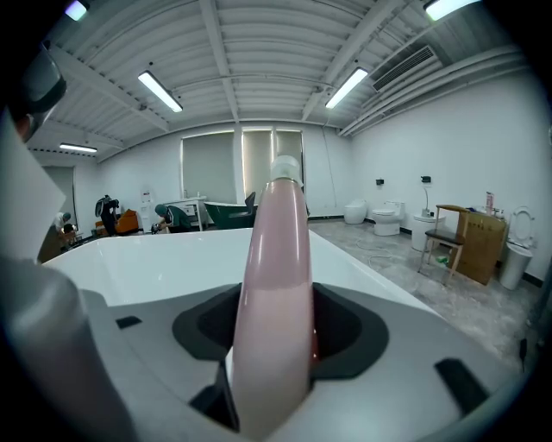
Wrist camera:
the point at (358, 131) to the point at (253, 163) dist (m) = 3.15
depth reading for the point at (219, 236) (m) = 0.63
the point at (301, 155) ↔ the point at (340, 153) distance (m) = 1.21
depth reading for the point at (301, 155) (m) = 3.54
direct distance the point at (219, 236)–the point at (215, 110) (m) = 3.57
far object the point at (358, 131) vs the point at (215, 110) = point at (358, 131)
